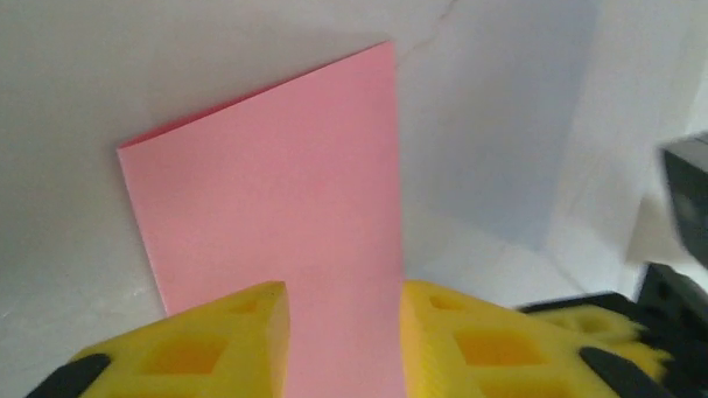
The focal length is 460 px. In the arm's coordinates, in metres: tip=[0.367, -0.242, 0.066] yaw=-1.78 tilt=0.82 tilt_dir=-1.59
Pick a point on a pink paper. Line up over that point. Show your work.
Pink paper: at (273, 186)
Spot straight below the gripper: (216, 227)
Gap right in the picture ~ 0.020 m
Gap up in the picture ~ 0.006 m
Picture right, in the arm's axes = (cos(yaw), sin(yaw)) = (cos(-1.78), sin(-1.78)) = (-0.208, -0.978)
Picture up, in the arm's axes = (-sin(yaw), cos(yaw)) = (0.978, -0.208)
Move = gap right * picture right + gap up * picture up = 0.020 * (-0.208, -0.978) + 0.006 * (0.978, -0.208) = (0.002, -0.021) m
New position = tip + move = (0.367, -0.242) + (0.002, -0.021) = (0.369, -0.263) m
Distance to move = sqrt(0.002**2 + (-0.021)**2) = 0.021 m
Lined up already (within 0.02 m)? 0.021 >= 0.02, so no
